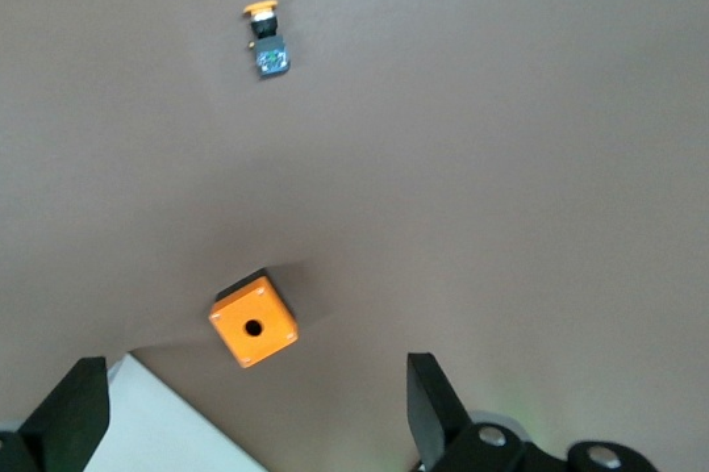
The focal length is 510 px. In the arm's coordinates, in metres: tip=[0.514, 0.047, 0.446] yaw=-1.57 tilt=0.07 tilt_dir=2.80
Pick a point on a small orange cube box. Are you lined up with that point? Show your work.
Small orange cube box: at (251, 318)
Going straight down, the gripper lands at: (286, 162)
Error right in the image ≈ -0.040 m
Error up in the image ≈ -0.171 m
Image right, in the arm's axes = (cos(yaw), sin(yaw)) = (cos(-1.57), sin(-1.57)) = (0.001, -1.000)
Image up, in the arm's axes = (-sin(yaw), cos(yaw)) = (1.000, 0.001)
Move = error right × image right + error up × image up = -0.040 × (0.001, -1.000) + (-0.171) × (1.000, 0.001) = (-0.171, 0.040) m
Target = tip + move = (0.514, 0.047) + (-0.171, 0.040) = (0.343, 0.087) m
Distance to move = √((-0.171)² + 0.040²) = 0.176 m
Lined up (within 0.02 m)? 0.176 ≥ 0.02, so no
